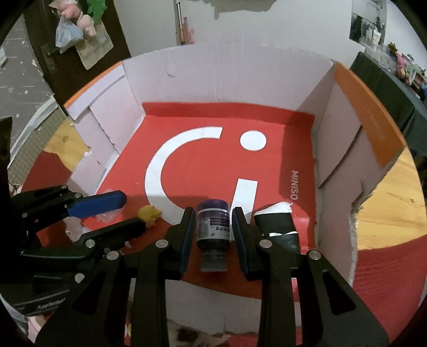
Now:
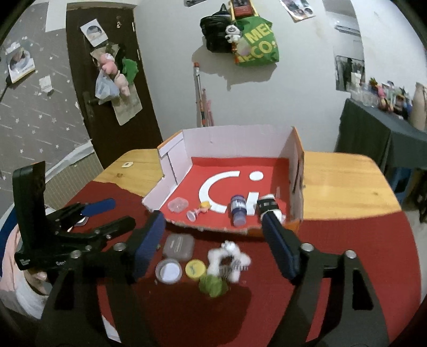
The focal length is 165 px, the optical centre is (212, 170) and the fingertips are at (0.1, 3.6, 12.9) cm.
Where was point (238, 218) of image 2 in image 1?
[210, 267]
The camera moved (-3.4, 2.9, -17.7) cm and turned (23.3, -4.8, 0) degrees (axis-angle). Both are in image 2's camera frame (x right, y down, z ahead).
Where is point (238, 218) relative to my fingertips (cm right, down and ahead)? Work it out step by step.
Match in image 1: (210, 267)
Lens distortion: significant, but it mostly cancels in the depth
Without the rotation = (210, 267) rotated by (-23.3, 4.8, 0) degrees = (226, 396)
Parallax in y = 396 - 218 = 178 px
Pixels from centre = 396 - 170 = 226 px
Depth = (focal length * move down - pixels from centre * move ahead) / parallax = (165 * 2.9 - 226 * (-17.7)) / 178 = (478.5 - (-4000.2)) / 178 = 4478.7 / 178 = 25.2 cm
Right of the camera ~ 4.1 cm
Down from the camera ~ 7.6 cm
From the fingertips = (right, down, depth) - fingertips = (4.1, 7.6, 25.2) - (0.1, 3.6, 12.9) = (4.0, 4.0, 12.3) cm
Between the fingers? no
